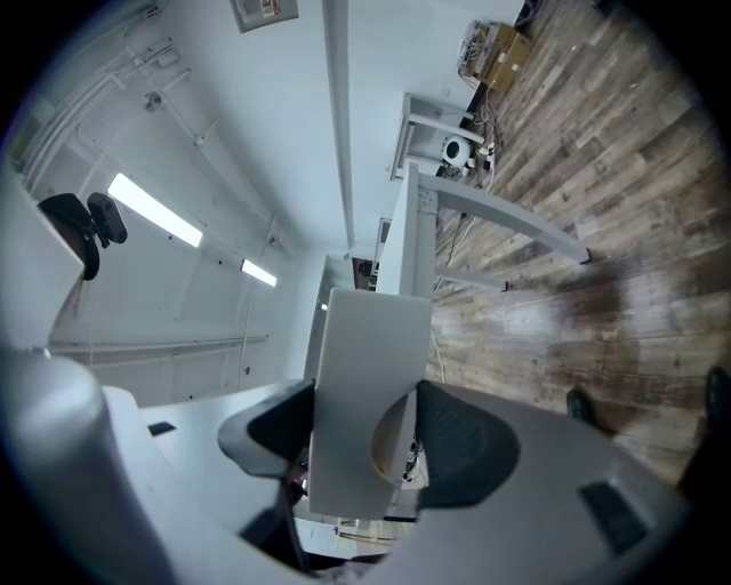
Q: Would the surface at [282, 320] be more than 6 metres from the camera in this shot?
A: no
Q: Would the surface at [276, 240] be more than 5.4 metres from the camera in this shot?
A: no
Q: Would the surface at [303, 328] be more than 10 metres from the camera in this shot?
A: no
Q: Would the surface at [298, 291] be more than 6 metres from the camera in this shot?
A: no
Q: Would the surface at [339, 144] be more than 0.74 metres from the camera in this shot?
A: yes
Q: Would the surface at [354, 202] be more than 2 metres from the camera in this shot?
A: yes
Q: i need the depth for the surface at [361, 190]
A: ~2.61 metres
